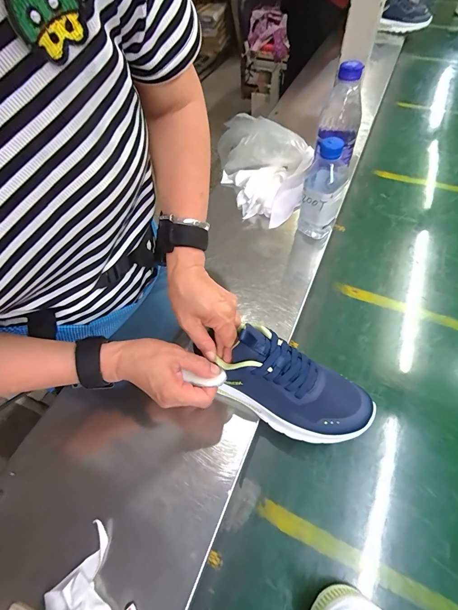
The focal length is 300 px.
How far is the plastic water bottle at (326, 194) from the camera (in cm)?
50.1
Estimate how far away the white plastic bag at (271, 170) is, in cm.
60.4
